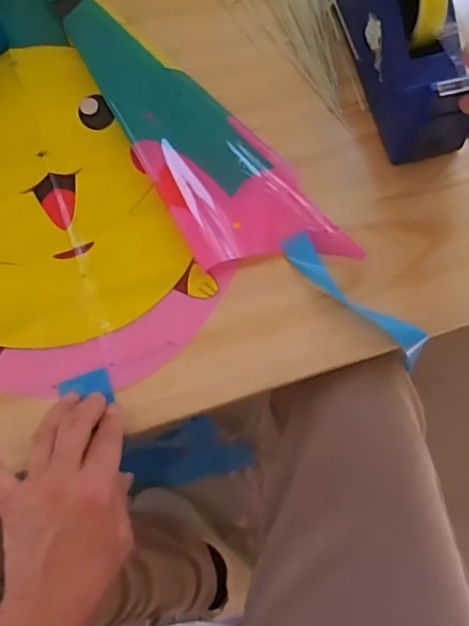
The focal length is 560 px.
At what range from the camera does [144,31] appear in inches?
20.94

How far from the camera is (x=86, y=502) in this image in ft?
1.25

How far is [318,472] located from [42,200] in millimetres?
331

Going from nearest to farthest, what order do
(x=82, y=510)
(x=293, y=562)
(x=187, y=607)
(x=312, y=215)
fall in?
(x=82, y=510), (x=293, y=562), (x=312, y=215), (x=187, y=607)

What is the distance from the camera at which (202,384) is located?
0.47 meters

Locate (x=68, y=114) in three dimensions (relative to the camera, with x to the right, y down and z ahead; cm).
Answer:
(-15.1, -18.3, 52.3)

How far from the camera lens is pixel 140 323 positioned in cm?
47.8

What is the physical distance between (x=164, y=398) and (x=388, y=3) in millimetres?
371

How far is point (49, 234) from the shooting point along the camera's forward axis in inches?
19.64

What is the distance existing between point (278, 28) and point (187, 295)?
0.906 ft

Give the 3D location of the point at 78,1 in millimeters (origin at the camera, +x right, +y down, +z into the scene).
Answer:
(-146, -293, 531)

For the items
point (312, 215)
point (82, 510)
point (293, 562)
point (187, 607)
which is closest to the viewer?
point (82, 510)

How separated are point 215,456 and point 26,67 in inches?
24.19

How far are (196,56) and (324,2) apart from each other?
136mm

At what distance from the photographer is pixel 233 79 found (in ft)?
1.73

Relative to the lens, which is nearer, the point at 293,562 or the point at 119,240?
the point at 293,562

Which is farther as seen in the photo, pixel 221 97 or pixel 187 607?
pixel 187 607

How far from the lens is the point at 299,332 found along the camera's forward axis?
0.47 meters

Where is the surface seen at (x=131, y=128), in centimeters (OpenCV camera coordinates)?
(-8.9, -16.2, 49.5)

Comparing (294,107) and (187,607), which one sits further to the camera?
(187,607)

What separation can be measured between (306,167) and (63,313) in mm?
245

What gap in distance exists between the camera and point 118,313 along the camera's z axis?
0.48m

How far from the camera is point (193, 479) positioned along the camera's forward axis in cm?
90.5
